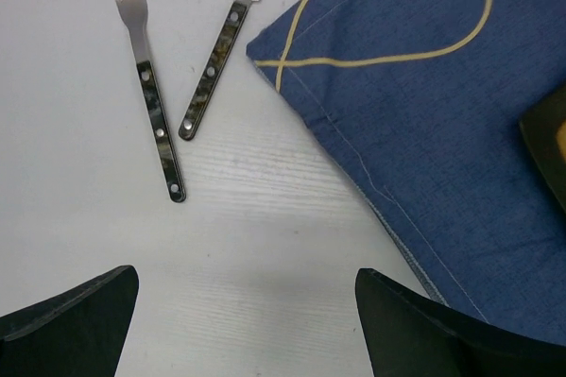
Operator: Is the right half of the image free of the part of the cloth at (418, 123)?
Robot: no
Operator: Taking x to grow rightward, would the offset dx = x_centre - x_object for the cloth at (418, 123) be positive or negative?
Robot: negative
